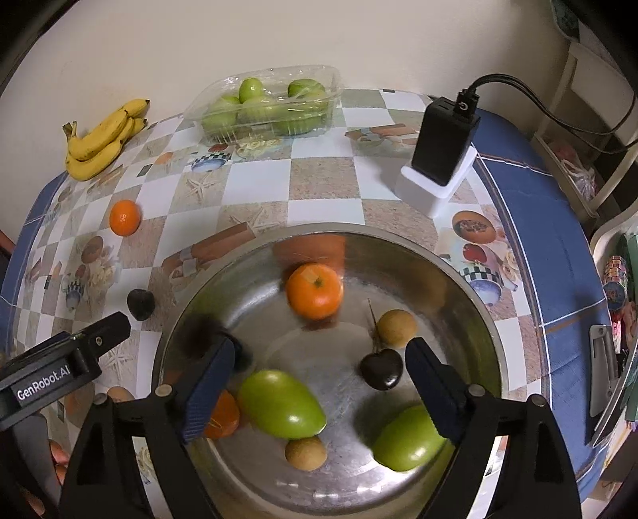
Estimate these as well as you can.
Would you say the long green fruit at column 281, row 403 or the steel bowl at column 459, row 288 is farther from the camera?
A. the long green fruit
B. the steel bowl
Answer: B.
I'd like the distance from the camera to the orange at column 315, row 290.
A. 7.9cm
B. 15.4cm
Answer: B.
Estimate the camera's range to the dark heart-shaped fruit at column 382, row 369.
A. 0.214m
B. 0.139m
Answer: B.
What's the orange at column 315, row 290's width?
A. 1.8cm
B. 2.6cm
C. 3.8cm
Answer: C.
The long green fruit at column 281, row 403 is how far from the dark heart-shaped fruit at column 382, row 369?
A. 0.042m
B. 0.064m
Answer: B.
